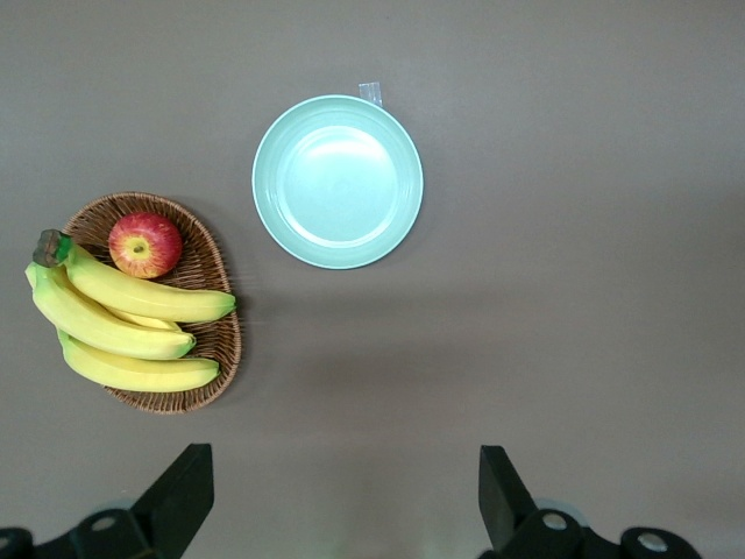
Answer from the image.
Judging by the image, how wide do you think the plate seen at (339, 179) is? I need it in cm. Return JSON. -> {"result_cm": 19.8}
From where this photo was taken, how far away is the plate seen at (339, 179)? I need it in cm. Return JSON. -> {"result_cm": 53.6}
